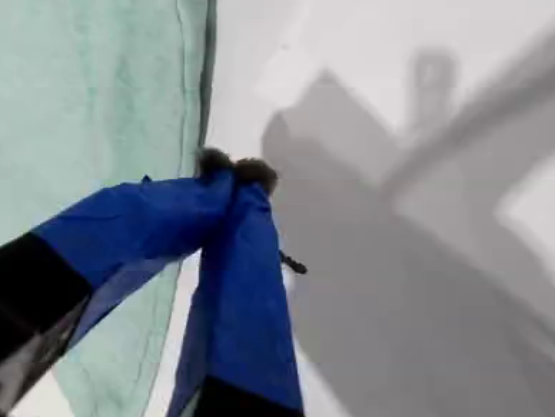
Report the depth value at the point at (246,136).
A: 1.524 metres B: 0.184 metres C: 0.753 metres D: 0.372 metres
=> B
Can you measure the point at (334,247) to the point at (246,136)?
A: 0.024 metres B: 0.015 metres C: 0.038 metres
=> C
Of the point at (334,247) and the point at (109,391), which is a longer way from the camera?
A: the point at (334,247) B: the point at (109,391)
=> B
From where the camera sits, does the point at (105,401) lie nearer than the point at (364,264)?
A: Yes B: No
=> B
distance camera the point at (366,297)
A: 0.165 metres B: 0.112 metres
=> A
